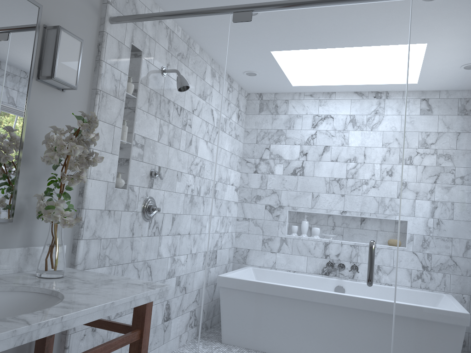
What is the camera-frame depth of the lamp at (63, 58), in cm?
193.8
